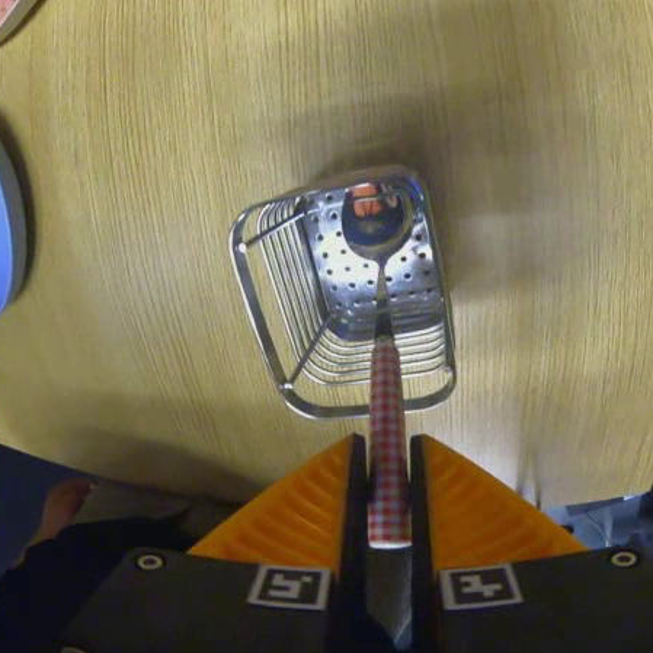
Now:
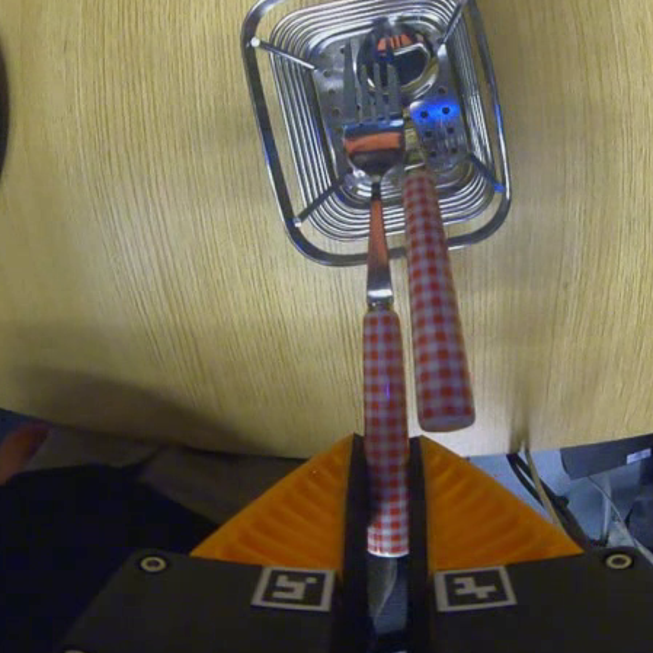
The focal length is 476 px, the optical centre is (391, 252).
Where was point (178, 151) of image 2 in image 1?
[189, 269]
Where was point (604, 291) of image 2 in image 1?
[569, 391]
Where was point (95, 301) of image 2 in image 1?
[123, 381]
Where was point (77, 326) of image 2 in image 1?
[108, 399]
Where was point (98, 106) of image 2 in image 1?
[113, 220]
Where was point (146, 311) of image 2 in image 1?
[169, 394]
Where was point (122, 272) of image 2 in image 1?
[147, 361]
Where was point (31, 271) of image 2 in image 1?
[63, 350]
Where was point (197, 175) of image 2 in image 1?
[207, 290]
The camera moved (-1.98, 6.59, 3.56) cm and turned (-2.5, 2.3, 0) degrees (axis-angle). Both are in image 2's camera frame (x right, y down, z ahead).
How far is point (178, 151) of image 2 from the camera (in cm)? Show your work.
In image 1: (189, 269)
Lens distortion: too large to triangulate
Depth by eye ~ 24.9 cm
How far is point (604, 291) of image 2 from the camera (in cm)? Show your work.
In image 1: (569, 391)
Lens distortion: too large to triangulate
Depth by eye ~ 26.2 cm
